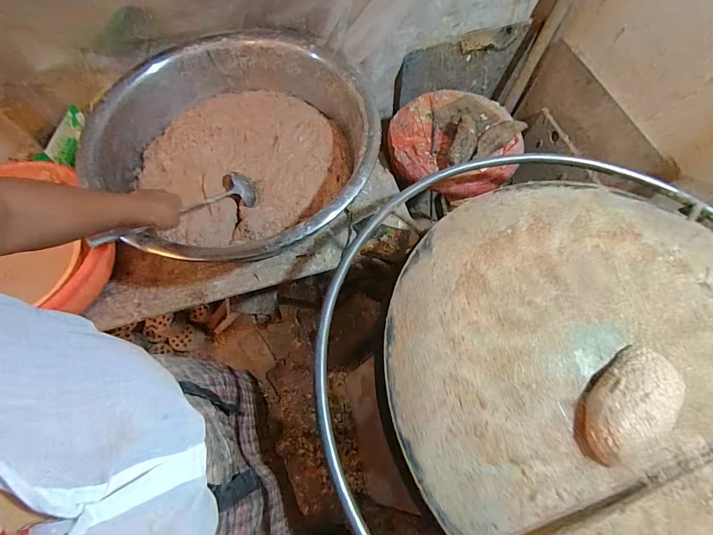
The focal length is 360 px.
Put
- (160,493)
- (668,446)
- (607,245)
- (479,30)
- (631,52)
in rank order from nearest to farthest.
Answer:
(160,493), (668,446), (607,245), (631,52), (479,30)

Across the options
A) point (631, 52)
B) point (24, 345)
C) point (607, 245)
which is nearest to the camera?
point (24, 345)

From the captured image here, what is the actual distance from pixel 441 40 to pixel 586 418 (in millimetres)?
975

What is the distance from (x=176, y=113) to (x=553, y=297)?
37.78 inches

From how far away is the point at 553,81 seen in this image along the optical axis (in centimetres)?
108.3

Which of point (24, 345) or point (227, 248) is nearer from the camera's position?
point (24, 345)

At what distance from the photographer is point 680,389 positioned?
0.46 meters

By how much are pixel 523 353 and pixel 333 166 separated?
0.54 m

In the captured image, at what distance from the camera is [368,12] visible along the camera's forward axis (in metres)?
0.81

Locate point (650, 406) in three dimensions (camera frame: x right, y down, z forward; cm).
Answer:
(35.8, 17.0, 44.0)

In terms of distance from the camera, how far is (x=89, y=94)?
36.02 inches

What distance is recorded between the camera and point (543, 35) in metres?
1.03

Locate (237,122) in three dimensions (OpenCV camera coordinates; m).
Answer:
(-0.300, -0.364, 0.909)

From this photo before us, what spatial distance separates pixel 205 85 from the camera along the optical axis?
925mm

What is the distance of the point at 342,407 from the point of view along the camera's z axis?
4.238ft

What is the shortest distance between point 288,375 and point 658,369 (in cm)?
112.4

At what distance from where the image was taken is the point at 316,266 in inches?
31.39

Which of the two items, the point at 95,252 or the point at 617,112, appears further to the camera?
the point at 617,112

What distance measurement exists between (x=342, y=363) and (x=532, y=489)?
931mm

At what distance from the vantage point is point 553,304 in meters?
0.55

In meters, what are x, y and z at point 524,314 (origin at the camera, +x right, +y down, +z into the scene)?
(0.252, 0.071, 0.543)

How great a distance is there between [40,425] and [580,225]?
71.7 cm

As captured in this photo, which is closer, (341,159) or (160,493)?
(160,493)
